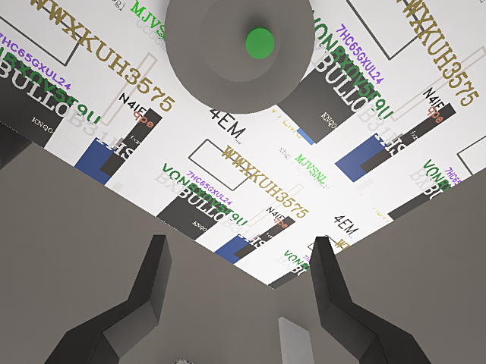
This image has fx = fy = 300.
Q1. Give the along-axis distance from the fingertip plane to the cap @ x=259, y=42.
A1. 28.7 cm.

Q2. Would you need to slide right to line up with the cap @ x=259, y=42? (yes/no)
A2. Yes.

